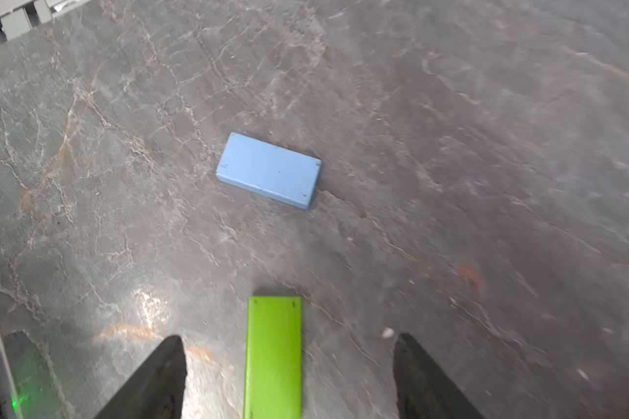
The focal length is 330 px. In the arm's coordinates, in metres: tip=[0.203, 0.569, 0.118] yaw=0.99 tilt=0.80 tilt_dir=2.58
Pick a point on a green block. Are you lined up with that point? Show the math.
Green block: at (273, 336)
Where the gripper would land if lowered straight down: (294, 333)
Gap right in the image ~ -0.012 m
Gap up in the image ~ -0.002 m
Image right, in the arm's axes = (cos(yaw), sin(yaw)) = (cos(0.99), sin(0.99)) = (0.549, 0.836)
Image up, in the arm's axes = (-sin(yaw), cos(yaw)) = (-0.836, 0.549)
Move = gap right * image right + gap up * image up = -0.012 * (0.549, 0.836) + (-0.002) * (-0.836, 0.549) = (-0.005, -0.011) m
Goal = tip + move = (0.203, 0.569) + (-0.005, -0.011) = (0.198, 0.558) m
Distance to move = sqrt((-0.005)**2 + (-0.011)**2) = 0.012 m
Lined up (within 0.02 m)? 0.012 < 0.02, so yes
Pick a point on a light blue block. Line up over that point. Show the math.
Light blue block: at (260, 166)
Where the gripper would land if lowered straight down: (294, 333)
Gap right in the image ~ -0.021 m
Gap up in the image ~ 0.088 m
Image right, in the arm's axes = (cos(yaw), sin(yaw)) = (cos(0.99), sin(0.99)) = (0.549, 0.836)
Image up, in the arm's axes = (-sin(yaw), cos(yaw)) = (-0.836, 0.549)
Move = gap right * image right + gap up * image up = -0.021 * (0.549, 0.836) + 0.088 * (-0.836, 0.549) = (-0.085, 0.031) m
Goal = tip + move = (0.203, 0.569) + (-0.085, 0.031) = (0.118, 0.600) m
Distance to move = sqrt((-0.085)**2 + 0.031**2) = 0.090 m
Lined up already (within 0.02 m)? 0.090 >= 0.02, so no
